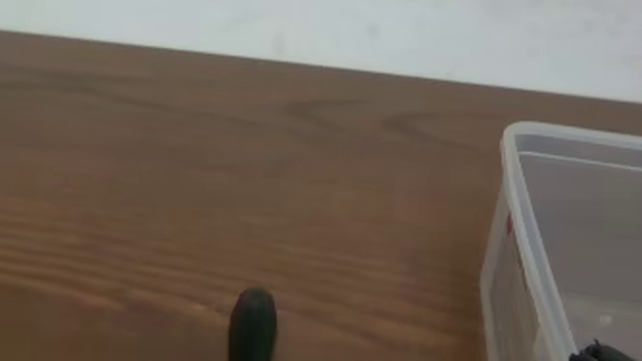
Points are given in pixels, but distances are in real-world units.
the spot at (362, 258) ↔ the spot at (87, 298) distance - 16.0 cm
depth reading for the spot at (362, 258) - 38.3 cm
the spot at (496, 33) camera range - 58.4 cm
